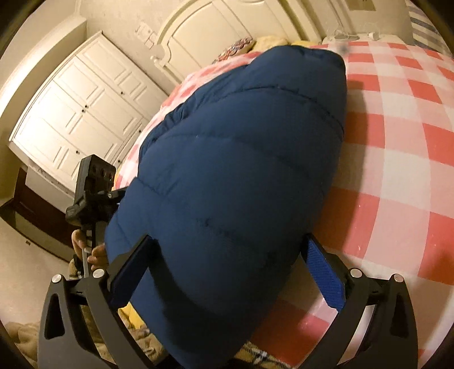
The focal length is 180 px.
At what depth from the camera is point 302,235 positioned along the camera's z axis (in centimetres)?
10.5

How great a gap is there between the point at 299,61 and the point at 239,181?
5.48 inches

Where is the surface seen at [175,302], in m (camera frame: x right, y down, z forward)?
(-0.031, 0.070, 0.086)

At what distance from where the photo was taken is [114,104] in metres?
1.574

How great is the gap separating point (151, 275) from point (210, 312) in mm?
46

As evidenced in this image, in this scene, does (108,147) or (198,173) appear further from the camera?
(108,147)

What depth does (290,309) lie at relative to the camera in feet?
0.371

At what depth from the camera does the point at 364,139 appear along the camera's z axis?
0.149 metres

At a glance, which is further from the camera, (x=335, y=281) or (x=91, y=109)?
(x=91, y=109)

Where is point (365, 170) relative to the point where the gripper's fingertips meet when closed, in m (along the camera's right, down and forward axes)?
(0.138, -0.053, 0.007)

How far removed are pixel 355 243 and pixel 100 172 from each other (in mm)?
377

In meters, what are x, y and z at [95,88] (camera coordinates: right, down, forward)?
(-1.542, -1.156, 1.365)

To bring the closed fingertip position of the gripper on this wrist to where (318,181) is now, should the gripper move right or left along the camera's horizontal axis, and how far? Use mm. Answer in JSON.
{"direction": "right", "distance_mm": 61}

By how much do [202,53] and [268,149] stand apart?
60.74 inches

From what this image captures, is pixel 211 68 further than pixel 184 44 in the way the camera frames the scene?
No

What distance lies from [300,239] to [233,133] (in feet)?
0.270

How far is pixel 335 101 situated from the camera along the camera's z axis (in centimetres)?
12.1

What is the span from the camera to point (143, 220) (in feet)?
0.388

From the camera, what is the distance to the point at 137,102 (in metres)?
1.739

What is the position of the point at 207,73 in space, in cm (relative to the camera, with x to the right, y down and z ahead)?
(-6.3, -37.0, 47.6)

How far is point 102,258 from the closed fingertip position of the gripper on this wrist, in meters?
0.245

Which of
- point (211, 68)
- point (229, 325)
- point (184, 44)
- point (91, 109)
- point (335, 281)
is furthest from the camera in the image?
point (91, 109)

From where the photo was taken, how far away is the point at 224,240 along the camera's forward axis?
0.092 meters

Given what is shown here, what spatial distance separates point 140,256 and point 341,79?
239 millimetres

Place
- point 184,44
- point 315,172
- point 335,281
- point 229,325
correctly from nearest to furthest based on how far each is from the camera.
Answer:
point 335,281 → point 229,325 → point 315,172 → point 184,44

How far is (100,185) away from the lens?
25.3 cm

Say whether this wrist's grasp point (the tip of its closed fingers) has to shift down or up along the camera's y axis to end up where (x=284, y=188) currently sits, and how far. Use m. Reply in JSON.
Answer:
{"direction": "up", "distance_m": 0.036}
